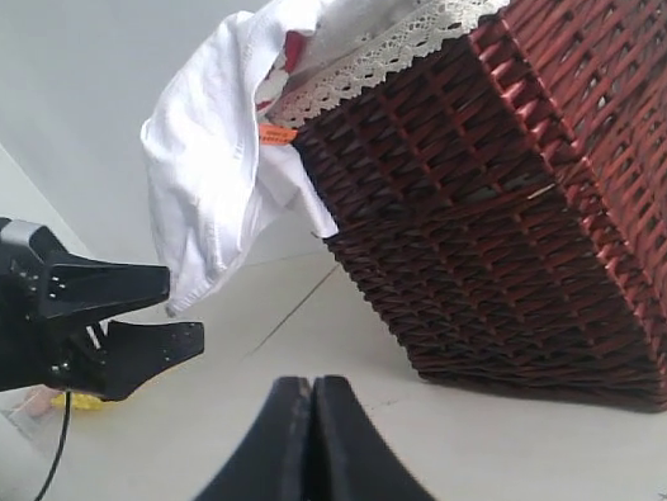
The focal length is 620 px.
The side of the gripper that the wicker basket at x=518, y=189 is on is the right.
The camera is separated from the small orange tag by five hundred seventeen millimetres.
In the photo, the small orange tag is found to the left of the gripper.
